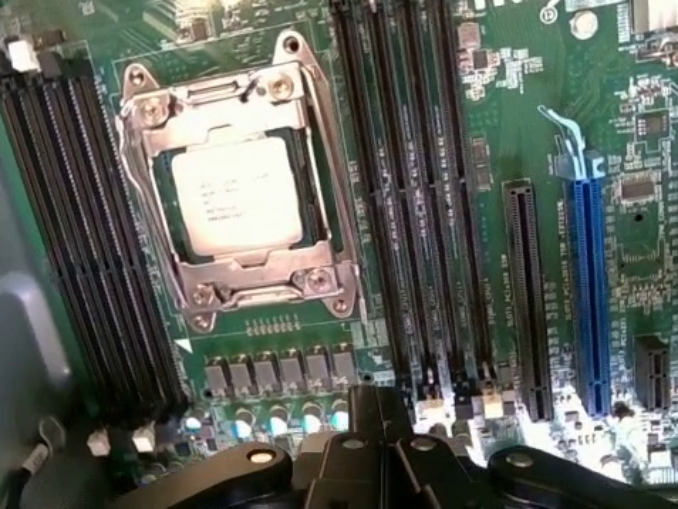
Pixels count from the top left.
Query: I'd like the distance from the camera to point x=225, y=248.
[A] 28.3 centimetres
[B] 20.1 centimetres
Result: B
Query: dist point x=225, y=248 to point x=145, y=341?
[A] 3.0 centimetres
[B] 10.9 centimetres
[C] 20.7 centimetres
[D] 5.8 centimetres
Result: D
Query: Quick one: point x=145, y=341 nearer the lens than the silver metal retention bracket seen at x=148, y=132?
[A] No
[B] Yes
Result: A
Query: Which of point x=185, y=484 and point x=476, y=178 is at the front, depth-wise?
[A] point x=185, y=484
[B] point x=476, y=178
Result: A
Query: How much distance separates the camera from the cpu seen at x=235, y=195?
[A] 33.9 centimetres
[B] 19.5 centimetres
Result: B
